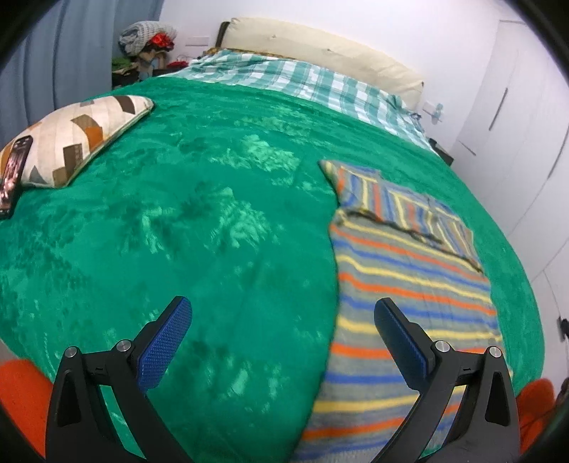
Where in the image can you see a checked sheet?

(x=306, y=85)

What distance is the green bedspread at (x=199, y=228) from the camera at? Measure in millimeters. Reply in plain English.

The camera sees the green bedspread at (x=199, y=228) at a depth of 216 mm.

